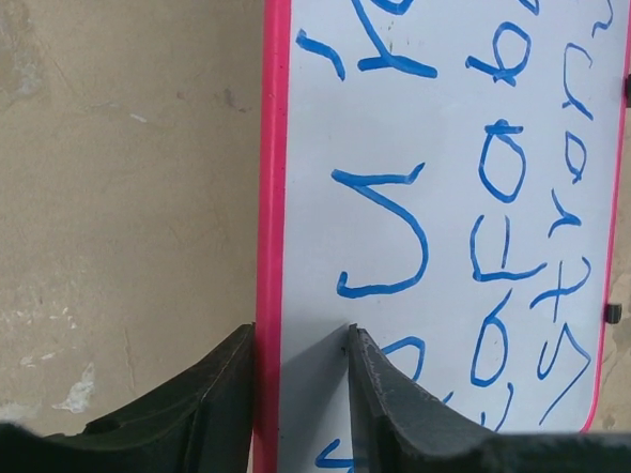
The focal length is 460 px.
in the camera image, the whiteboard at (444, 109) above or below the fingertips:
above
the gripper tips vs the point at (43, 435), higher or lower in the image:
higher
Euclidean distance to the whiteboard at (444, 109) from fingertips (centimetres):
9.8
